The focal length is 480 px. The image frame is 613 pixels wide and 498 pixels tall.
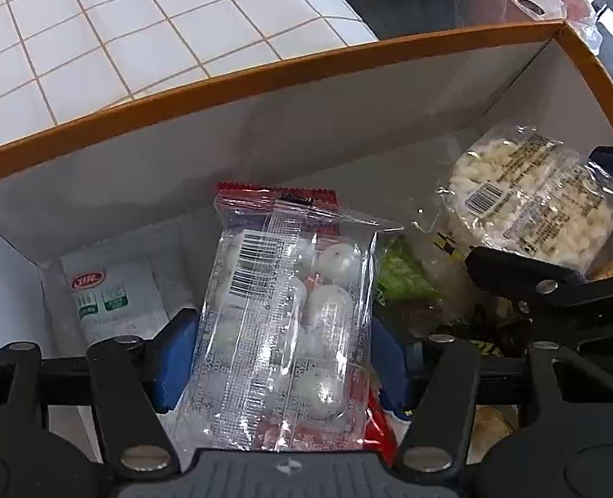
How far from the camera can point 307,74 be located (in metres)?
0.170

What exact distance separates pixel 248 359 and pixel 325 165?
0.510 ft

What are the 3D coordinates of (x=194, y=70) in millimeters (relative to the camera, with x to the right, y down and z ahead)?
(-71, -113, 285)

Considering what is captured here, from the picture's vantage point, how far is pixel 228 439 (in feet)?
0.433

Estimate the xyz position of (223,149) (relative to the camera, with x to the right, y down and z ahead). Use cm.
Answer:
(-3.5, -4.2, 19.8)

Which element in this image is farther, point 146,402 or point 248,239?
point 248,239

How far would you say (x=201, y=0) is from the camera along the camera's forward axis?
1.000 feet

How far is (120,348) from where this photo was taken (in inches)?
3.86

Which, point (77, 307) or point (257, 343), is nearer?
point (257, 343)

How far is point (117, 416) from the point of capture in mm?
71

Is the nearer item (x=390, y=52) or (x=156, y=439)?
(x=156, y=439)

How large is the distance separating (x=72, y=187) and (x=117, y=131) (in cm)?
3.7

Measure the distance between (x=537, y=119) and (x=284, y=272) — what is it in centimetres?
20.1

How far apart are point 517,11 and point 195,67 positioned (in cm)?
60.0

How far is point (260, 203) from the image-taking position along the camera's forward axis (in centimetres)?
16.1

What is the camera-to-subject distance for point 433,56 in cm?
19.3

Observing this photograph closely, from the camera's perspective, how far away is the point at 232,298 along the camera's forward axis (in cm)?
14.9
